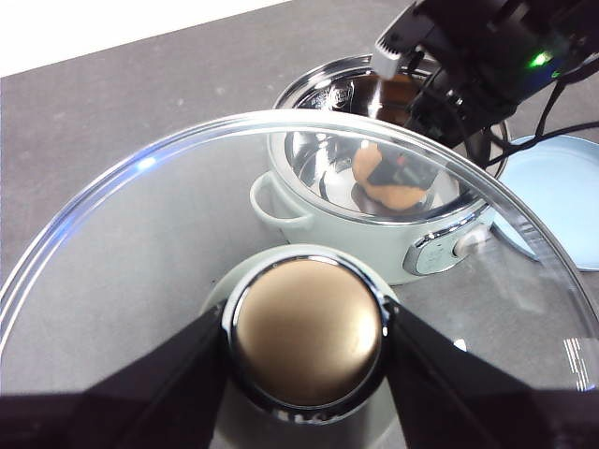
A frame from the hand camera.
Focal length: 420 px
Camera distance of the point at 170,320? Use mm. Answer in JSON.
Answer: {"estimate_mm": 468}
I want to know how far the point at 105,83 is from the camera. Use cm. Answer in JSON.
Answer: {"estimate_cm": 71.4}
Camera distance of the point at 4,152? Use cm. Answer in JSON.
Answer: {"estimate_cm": 63.7}
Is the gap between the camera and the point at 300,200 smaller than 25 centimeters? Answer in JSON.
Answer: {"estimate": false}
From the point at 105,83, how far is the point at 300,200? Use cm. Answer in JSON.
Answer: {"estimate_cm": 51.3}
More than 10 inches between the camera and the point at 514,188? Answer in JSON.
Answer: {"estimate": true}
